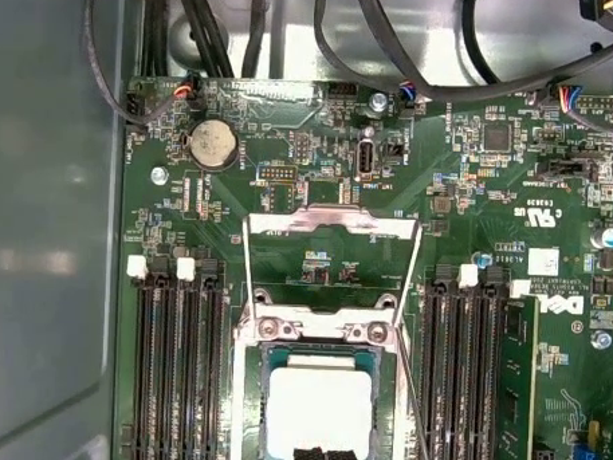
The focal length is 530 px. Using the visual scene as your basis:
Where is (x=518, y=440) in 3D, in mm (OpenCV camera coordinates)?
(83, 82, 203)

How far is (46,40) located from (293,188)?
109 mm

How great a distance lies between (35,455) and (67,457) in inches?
1.12

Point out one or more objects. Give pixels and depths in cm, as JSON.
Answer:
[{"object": "cpu cover", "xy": [333, 219], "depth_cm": 23.0}]

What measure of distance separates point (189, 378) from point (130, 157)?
10.1 centimetres

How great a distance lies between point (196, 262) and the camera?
21.8cm

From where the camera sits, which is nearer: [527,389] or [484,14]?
[527,389]

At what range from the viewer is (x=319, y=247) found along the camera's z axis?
232mm

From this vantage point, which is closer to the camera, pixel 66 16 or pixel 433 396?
pixel 66 16

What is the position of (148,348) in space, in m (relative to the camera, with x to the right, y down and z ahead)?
(-0.068, 0.051, 0.225)

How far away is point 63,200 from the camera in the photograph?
0.184m

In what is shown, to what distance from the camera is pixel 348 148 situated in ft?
0.772

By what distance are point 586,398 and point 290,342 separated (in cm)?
13.1

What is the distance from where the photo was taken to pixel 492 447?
22.2 centimetres

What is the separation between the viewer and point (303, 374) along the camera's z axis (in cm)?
22.0

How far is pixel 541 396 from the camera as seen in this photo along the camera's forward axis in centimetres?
22.8

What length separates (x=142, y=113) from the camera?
9.24 inches
